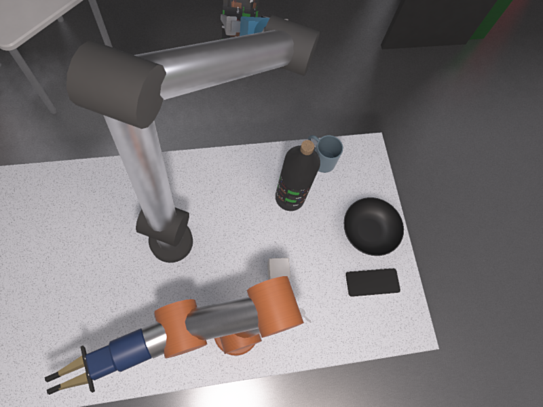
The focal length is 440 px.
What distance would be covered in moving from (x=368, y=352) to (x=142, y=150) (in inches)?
31.54

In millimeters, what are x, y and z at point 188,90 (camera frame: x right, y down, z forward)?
(-123, -168, 658)

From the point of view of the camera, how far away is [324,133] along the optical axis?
213.9 cm

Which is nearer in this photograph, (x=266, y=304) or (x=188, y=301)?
(x=266, y=304)

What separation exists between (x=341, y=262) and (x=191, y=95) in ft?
4.21

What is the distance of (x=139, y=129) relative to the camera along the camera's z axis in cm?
63.8

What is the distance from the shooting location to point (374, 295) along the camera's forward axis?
3.933 feet

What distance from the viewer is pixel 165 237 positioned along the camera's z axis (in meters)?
1.01

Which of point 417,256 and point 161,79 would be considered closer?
point 161,79

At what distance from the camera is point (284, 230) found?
1249mm

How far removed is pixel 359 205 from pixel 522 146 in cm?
140.7

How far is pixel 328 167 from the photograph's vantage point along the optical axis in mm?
1291

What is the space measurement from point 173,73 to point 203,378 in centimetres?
77.8

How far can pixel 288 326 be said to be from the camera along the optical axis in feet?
2.70

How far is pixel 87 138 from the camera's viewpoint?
6.623ft

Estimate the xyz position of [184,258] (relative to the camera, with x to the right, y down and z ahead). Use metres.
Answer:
(-0.234, 0.147, 1.190)

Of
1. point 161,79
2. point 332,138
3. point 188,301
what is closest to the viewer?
point 161,79
